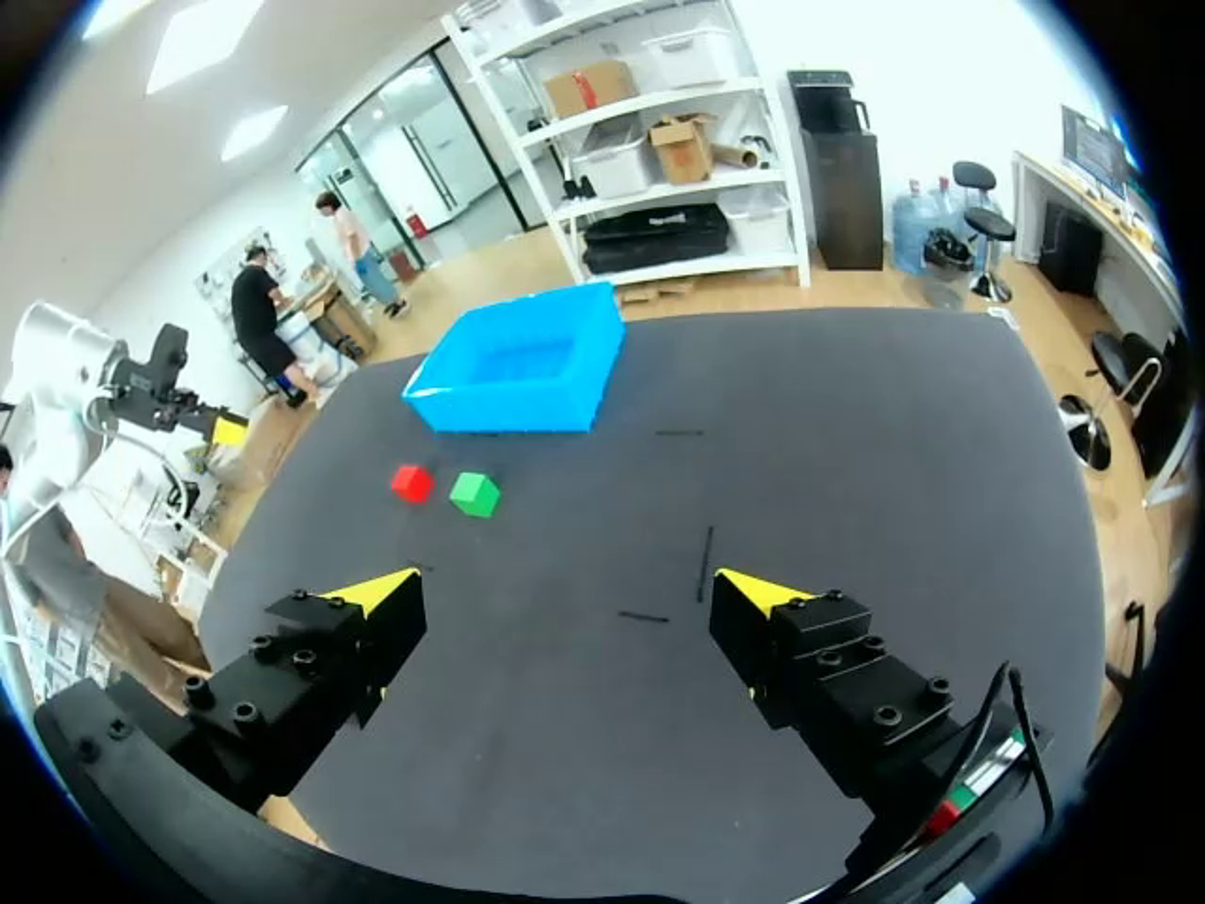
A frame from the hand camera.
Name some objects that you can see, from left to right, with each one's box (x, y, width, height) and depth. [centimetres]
red cube: [392, 465, 43, 40], 40.5 cm
blue plastic bin: [401, 282, 224, 151], 49.6 cm
green cube: [450, 473, 51, 45], 35.1 cm
white metal shelf: [554, 164, 229, 58], 126.2 cm
clear plastic storage box: [572, 115, 89, 83], 129.9 cm
black case: [584, 203, 145, 72], 167.2 cm
white metal shelf: [589, 250, 211, 34], 159.7 cm
cardboard box: [650, 115, 64, 70], 118.0 cm
clear plastic storage box: [717, 186, 78, 68], 140.5 cm

